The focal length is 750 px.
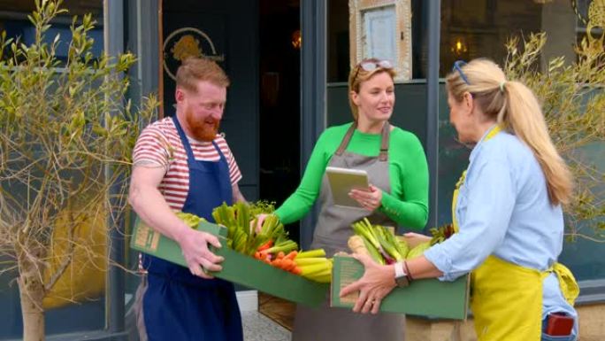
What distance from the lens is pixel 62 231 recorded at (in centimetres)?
320

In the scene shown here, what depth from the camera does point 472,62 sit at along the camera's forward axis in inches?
96.3

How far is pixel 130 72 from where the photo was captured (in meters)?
4.47

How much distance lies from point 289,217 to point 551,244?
130 centimetres

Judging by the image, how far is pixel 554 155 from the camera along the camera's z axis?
89.7 inches

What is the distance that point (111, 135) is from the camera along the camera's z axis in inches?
117

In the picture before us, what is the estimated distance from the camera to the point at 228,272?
251 centimetres

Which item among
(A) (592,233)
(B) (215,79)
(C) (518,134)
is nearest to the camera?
(C) (518,134)

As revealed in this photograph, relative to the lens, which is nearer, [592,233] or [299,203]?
[299,203]

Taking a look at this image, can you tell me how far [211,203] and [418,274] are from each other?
889mm

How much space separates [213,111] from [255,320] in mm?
3371

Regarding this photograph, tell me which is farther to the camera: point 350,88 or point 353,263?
point 350,88

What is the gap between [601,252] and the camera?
18.8ft

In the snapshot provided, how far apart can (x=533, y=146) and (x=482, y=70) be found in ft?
0.98

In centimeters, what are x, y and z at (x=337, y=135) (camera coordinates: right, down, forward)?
(16, -16, 336)

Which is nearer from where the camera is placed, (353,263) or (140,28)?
(353,263)

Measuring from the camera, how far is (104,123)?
3445 mm

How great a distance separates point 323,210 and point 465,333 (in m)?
2.14

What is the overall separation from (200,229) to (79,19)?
2.38m

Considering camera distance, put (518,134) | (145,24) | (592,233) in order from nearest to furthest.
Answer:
(518,134)
(145,24)
(592,233)

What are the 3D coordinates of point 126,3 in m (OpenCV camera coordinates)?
(-1.05, -1.00, 4.47)

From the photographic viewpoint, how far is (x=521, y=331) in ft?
7.54

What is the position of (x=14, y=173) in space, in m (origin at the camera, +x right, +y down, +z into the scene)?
(-1.34, 0.01, 3.47)
